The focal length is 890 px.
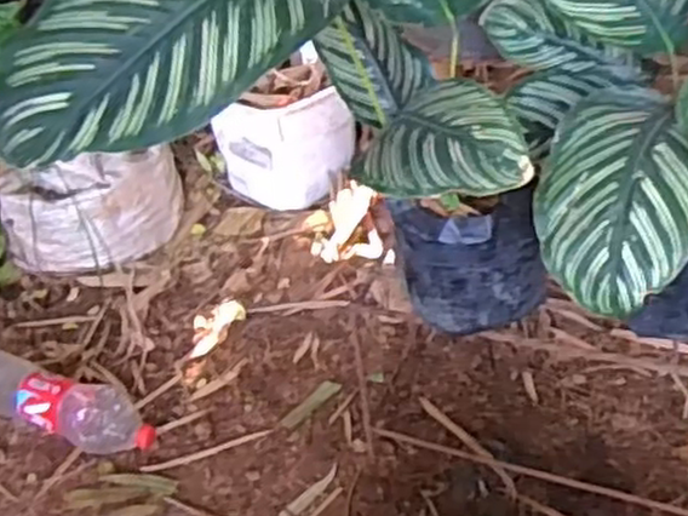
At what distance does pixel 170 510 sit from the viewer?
114.5cm

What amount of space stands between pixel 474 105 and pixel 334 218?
2.780ft

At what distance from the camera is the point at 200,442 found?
1.234m

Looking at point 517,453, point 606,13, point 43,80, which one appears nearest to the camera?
point 43,80

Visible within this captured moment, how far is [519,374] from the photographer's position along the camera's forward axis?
1249 mm

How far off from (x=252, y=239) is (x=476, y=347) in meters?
0.490

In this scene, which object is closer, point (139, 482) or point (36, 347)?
point (139, 482)

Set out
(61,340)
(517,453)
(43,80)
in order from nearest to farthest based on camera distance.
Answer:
(43,80)
(517,453)
(61,340)

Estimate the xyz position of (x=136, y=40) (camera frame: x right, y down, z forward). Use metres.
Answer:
(-0.143, -0.150, 0.609)

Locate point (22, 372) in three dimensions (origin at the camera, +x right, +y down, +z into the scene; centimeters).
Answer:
(-47.6, 16.9, 130.5)

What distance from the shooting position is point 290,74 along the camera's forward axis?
1.593 m

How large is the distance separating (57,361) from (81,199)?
0.260 m

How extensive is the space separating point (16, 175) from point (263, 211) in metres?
0.438

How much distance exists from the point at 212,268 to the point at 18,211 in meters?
0.333

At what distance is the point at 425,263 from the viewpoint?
86.4 cm

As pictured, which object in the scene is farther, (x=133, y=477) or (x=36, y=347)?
(x=36, y=347)

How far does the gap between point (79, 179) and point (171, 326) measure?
11.22 inches

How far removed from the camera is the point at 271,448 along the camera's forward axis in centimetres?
120.2

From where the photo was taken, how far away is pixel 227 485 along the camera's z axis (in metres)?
1.167

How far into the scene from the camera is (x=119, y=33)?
1.996 feet

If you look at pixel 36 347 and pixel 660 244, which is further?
pixel 36 347

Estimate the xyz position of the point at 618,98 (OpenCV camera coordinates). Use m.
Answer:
(0.224, -0.130, 0.733)

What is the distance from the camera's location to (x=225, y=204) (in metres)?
1.658
